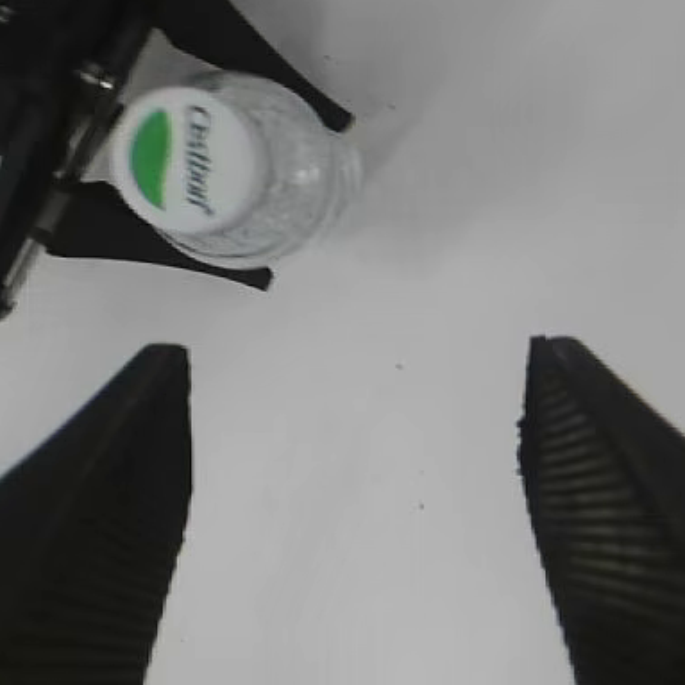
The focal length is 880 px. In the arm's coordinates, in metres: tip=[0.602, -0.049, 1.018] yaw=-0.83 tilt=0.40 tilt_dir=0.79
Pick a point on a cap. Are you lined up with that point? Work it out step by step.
Cap: pixel (190, 154)
Spot straight below the gripper: (365, 270)
Error right in the picture ~ -0.036 m
Error up in the picture ~ 0.039 m
Picture right, in the arm's axes = (cos(yaw), sin(yaw)) = (cos(-0.83), sin(-0.83)) = (0.675, -0.738)
Picture up, in the arm's axes = (-sin(yaw), cos(yaw)) = (0.738, 0.675)
Move = error right * picture right + error up * picture up = -0.036 * (0.675, -0.738) + 0.039 * (0.738, 0.675) = (0.004, 0.053) m
Target = tip + move = (0.602, -0.049) + (0.004, 0.053) = (0.606, 0.004) m
Length of the move = sqrt(0.004**2 + 0.053**2) = 0.053 m
Lined up (within 0.02 m)? 0.053 >= 0.02, so no
